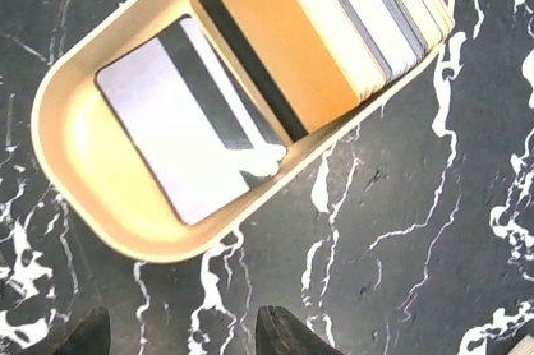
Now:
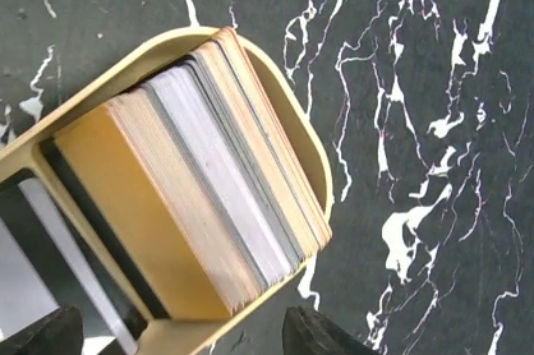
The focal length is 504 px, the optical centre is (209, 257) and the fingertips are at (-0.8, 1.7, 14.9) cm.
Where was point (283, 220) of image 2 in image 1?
[404, 10]
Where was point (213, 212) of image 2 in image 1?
[338, 1]
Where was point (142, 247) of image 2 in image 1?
[278, 61]
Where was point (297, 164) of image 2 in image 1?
out of view
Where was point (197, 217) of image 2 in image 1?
[323, 6]
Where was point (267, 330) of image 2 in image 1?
[402, 168]
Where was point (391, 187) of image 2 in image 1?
[530, 20]
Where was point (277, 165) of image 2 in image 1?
out of view
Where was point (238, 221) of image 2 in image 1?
[360, 10]
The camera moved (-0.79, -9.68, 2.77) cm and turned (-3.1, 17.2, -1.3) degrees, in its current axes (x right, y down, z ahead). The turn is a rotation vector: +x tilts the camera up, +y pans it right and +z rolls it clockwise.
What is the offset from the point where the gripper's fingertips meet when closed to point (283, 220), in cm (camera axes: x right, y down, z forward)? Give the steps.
In image 1: (404, 10)
Lens distortion: small
Without the rotation = (404, 10) rotated by (3.1, -17.2, 1.3) degrees = (252, -4)
Disparity in y = -4 - 220 = -224 px
Pixels from centre = -4 - 257 = -261 px
Depth = (focal length · move down - pixels from centre · move ahead) / disparity = (504 · (-9.68) - (-261) · 2.77) / (-224) = (-4878.72 - (-722.97)) / (-224) = -4155.75 / (-224) = 18.6 cm
Right of the camera = (x - centre x) · depth / focal length = (283 - 209) · 18.6 / 504 = 2.7 cm
Down from the camera = (y - centre y) · depth / focal length = (220 - 257) · 18.6 / 504 = -1.4 cm
Offset = (right, down, depth) - fingertips = (2.7, -1.4, 18.6) - (-0.8, 1.7, 14.9) = (3.5, -3.1, 3.7) cm
Would closing now pinch that exact spot? no
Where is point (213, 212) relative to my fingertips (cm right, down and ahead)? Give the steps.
In image 1: (338, 1)
Lens distortion: small
Without the rotation = (338, 1) rotated by (3.1, -17.2, 1.3) degrees = (191, -24)
Disparity in y = -24 - 212 = -236 px
Pixels from centre = -24 - 257 = -281 px
Depth = (focal length · move down - pixels from centre · move ahead) / disparity = (504 · (-9.68) - (-281) · 2.77) / (-236) = (-4878.72 - (-778.37)) / (-236) = -4100.35 / (-236) = 17.4 cm
Right of the camera = (x - centre x) · depth / focal length = (213 - 209) · 17.4 / 504 = 0.1 cm
Down from the camera = (y - centre y) · depth / focal length = (212 - 257) · 17.4 / 504 = -1.6 cm
Offset = (right, down, depth) - fingertips = (0.1, -1.6, 17.4) - (-0.8, 1.7, 14.9) = (0.9, -3.3, 2.5) cm
Would closing now pinch that exact spot? no
